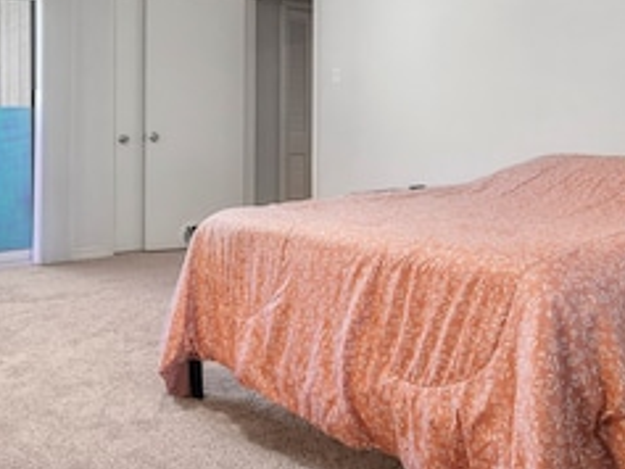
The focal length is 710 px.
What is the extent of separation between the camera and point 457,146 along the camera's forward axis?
4149 mm

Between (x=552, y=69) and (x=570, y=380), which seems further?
(x=552, y=69)

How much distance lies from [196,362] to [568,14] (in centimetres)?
248

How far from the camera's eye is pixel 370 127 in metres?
4.70

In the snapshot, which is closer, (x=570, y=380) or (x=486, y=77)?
(x=570, y=380)

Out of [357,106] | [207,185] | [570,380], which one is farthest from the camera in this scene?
[207,185]

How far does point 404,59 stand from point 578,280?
119 inches

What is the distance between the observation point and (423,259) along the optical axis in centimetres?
185

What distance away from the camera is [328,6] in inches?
194

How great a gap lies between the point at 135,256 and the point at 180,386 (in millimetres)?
2930

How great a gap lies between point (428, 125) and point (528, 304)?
9.42 feet

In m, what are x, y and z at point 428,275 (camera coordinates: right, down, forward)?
(0.28, 0.09, 1.81)

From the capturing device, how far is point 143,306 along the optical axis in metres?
3.95

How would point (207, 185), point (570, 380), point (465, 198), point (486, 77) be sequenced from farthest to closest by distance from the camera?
1. point (207, 185)
2. point (486, 77)
3. point (465, 198)
4. point (570, 380)

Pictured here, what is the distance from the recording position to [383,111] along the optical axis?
4.59 m

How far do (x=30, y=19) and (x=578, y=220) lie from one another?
13.6ft

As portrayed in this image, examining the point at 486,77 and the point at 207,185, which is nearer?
the point at 486,77

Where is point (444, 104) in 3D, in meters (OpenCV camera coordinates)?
(0.78, -0.79, 4.20)

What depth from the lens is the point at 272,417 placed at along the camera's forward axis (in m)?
2.56

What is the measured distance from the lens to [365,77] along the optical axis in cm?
470

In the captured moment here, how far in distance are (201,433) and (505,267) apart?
1.22 m

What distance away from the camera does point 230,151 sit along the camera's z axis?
234 inches

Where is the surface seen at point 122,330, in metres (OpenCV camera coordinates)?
(-0.92, 0.44, 3.51)
